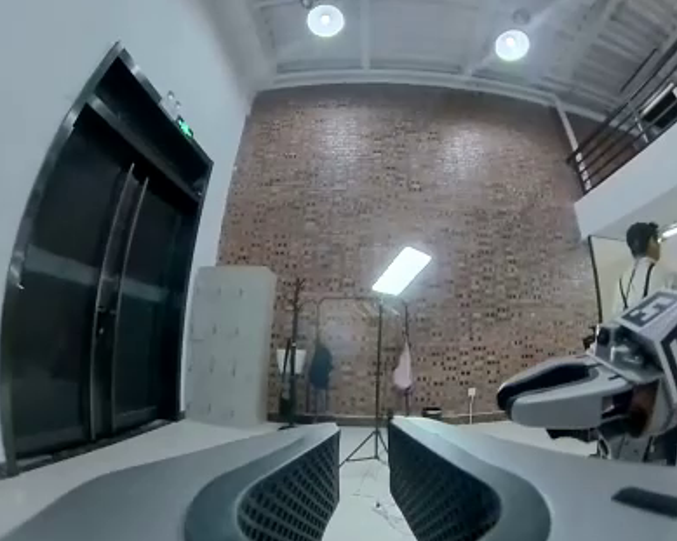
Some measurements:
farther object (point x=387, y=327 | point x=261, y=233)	point x=261, y=233
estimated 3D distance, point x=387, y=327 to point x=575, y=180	4.00 m
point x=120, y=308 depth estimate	2.10 m
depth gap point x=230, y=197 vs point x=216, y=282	0.76 m
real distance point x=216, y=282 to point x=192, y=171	1.44 m
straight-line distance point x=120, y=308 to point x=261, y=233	1.92 m
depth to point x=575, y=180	3.30 m
